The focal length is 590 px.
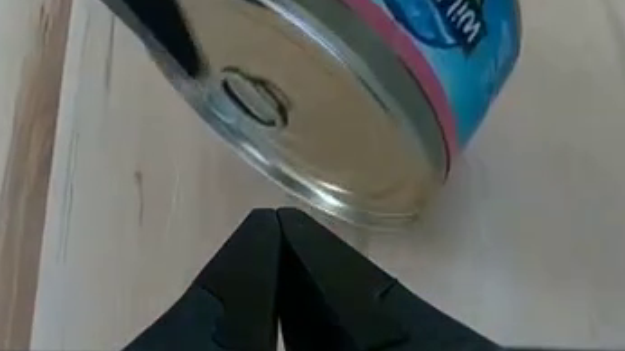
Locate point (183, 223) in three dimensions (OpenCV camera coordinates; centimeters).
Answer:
(-3.9, 1.4, 17.3)

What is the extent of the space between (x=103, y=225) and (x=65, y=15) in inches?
3.30

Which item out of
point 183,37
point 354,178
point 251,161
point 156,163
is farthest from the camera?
point 156,163

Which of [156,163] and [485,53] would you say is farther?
[156,163]

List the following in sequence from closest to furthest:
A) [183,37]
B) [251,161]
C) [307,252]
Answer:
[307,252] < [183,37] < [251,161]

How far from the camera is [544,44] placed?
18.6cm

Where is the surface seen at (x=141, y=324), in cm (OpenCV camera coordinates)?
(-4.9, 4.2, 16.3)

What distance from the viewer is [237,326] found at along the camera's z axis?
0.063 metres

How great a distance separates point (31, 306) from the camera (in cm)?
16.6

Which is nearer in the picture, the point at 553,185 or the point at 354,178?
the point at 354,178

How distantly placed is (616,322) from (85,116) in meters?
0.162

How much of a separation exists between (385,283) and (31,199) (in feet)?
0.463

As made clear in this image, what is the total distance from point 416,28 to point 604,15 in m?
0.110

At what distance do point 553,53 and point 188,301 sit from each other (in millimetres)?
153

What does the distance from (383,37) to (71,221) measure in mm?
119

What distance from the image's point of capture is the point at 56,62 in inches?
7.70

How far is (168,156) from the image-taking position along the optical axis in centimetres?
18.0

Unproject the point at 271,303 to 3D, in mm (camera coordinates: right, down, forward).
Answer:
(-5, 15, 69)

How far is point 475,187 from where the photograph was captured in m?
0.171

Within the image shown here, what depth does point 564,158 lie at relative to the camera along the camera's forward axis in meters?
0.173

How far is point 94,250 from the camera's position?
17.1 cm

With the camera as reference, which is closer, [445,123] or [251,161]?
[445,123]

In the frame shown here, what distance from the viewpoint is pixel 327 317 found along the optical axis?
0.236ft
